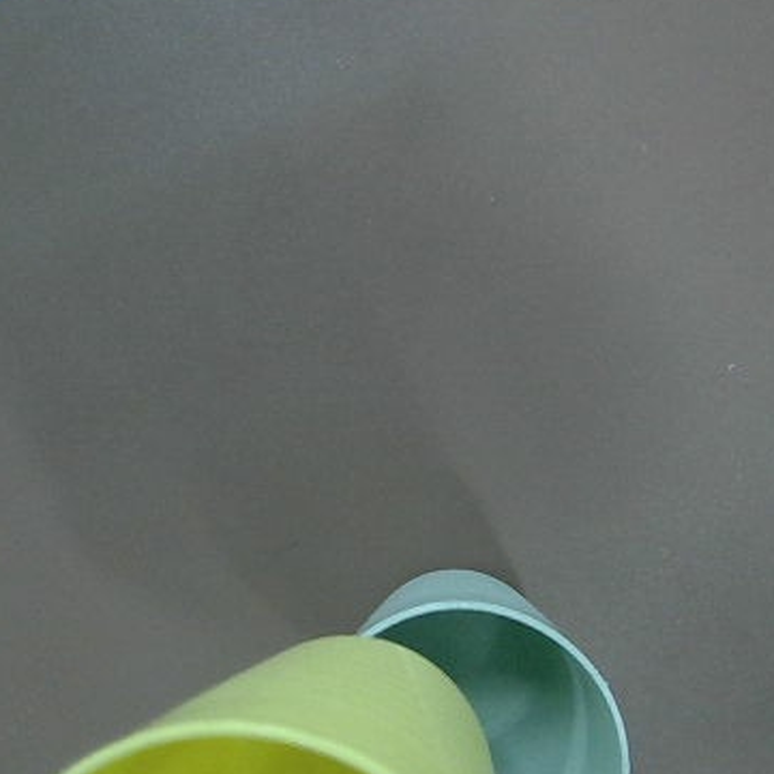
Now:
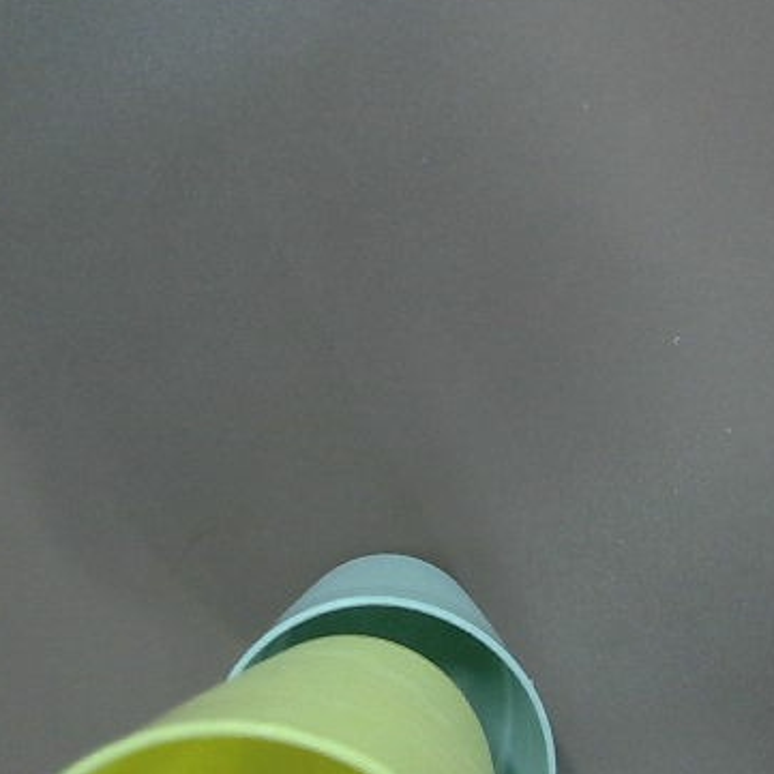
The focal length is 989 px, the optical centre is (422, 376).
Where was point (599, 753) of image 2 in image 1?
[658, 764]
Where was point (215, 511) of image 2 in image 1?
[293, 528]
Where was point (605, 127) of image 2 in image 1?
[661, 168]
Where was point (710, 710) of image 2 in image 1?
[765, 723]
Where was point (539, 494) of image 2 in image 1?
[599, 513]
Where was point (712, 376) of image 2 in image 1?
[765, 402]
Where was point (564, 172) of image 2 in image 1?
[623, 210]
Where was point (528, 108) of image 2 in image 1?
[589, 150]
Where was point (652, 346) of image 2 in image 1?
[707, 373]
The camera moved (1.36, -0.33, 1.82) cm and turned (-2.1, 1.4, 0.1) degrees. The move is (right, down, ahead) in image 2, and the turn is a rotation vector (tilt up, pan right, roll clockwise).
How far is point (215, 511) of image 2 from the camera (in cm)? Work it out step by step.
Same point in image 1: (293, 528)
Lens distortion: small
Corrected for the turn = (293, 528) rotated by (2.1, -1.4, -0.1) degrees = (269, 492)
Disparity in x = 269 - 215 = 54 px
Pixels from centre = 269 - 422 = -153 px
Depth = (focal length × move right - pixels from centre × move ahead) / disparity = (989 × 1.36 - (-153) × 1.82) / 54 = (1345.04 - (-278.46)) / 54 = 1623.5 / 54 = 30.1 cm
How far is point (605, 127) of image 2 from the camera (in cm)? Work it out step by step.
Same point in image 1: (661, 168)
Lens distortion: small
Corrected for the turn = (661, 168) rotated by (2.1, -1.4, -0.1) degrees = (637, 131)
Disparity in x = 637 - 605 = 32 px
Pixels from centre = 637 - 422 = 215 px
Depth = (focal length × move right - pixels from centre × move ahead) / disparity = (989 × 1.36 - 215 × 1.82) / 32 = (1345.04 - 391.3) / 32 = 953.74 / 32 = 29.8 cm
